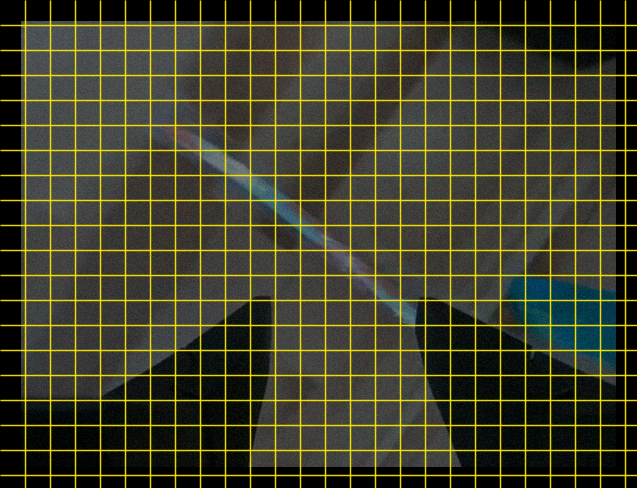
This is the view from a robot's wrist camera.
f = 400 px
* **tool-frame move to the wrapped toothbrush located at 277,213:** left: 2.3 cm; up: 1.0 cm; forward: 7.1 cm
